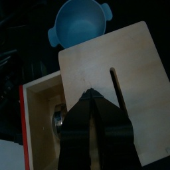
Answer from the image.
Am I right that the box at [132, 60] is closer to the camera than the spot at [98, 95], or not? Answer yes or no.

No

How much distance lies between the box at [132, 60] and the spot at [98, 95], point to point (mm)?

Approx. 68mm

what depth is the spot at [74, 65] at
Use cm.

Approx. 14.7cm

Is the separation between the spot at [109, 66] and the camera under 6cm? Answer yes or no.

No

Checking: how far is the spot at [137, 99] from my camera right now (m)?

Approx. 0.137m

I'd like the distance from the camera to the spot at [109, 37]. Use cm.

Approx. 15.3cm

